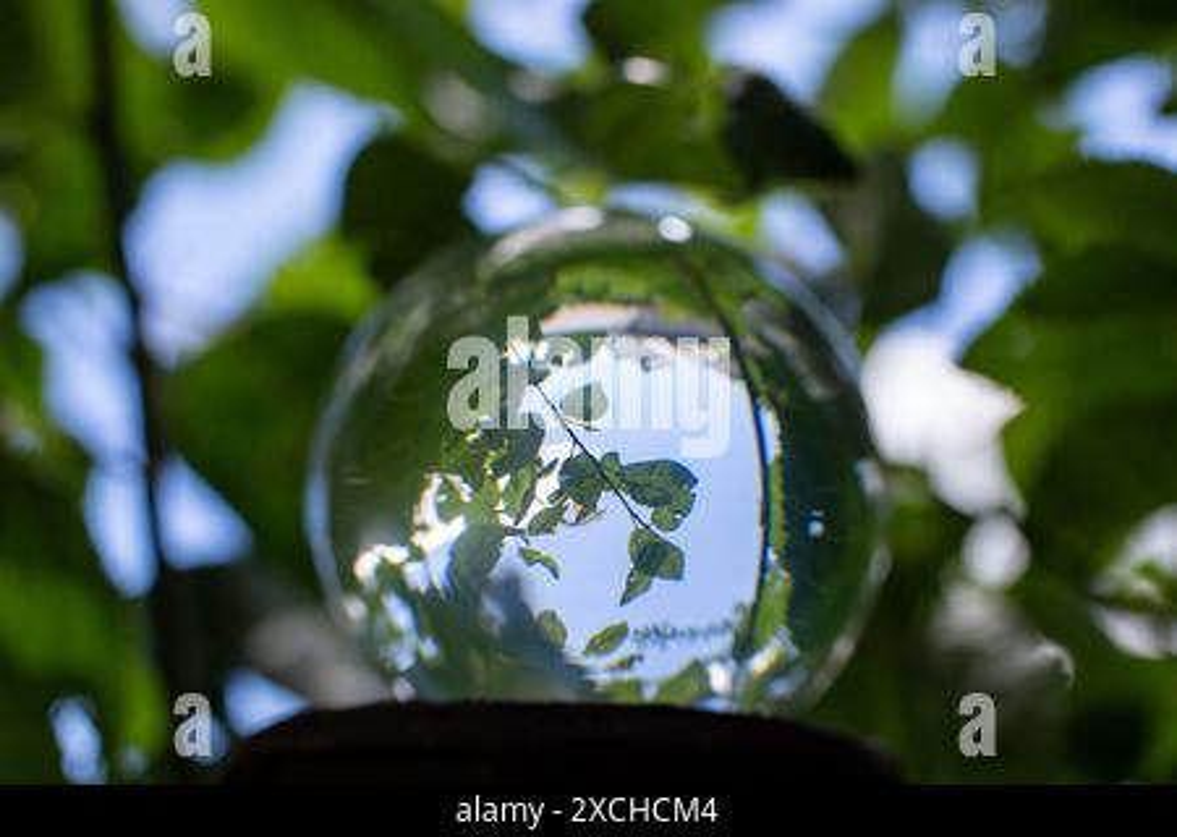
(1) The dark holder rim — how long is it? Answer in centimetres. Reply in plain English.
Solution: The longest measurement of the dark holder rim is around 8.4 cm.
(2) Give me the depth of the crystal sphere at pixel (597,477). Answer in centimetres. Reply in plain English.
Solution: The z-distance from the camera to the crystal sphere at pixel (597,477) is 45.2 cm.
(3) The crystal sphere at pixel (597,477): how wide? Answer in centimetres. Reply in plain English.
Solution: To grasp the crystal sphere at pixel (597,477), the gripper must open about 8.4 cm.
